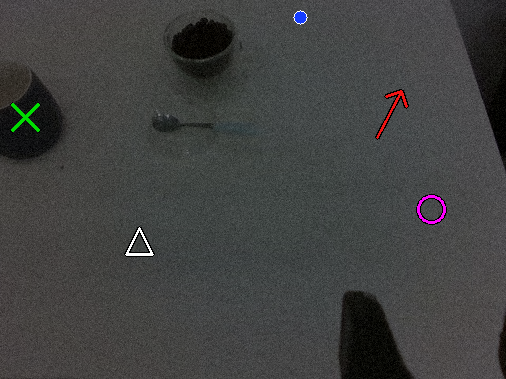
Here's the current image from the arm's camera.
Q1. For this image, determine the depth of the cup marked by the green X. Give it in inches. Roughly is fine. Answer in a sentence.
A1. I'd say 21 inches.

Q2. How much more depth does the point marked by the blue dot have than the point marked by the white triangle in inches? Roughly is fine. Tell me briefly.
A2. Around 6 inches deeper.

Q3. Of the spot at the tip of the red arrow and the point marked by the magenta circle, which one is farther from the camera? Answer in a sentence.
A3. That would be the spot at the tip of the red arrow.

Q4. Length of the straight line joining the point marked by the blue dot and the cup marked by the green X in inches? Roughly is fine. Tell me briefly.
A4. Estimated: 15 inches.

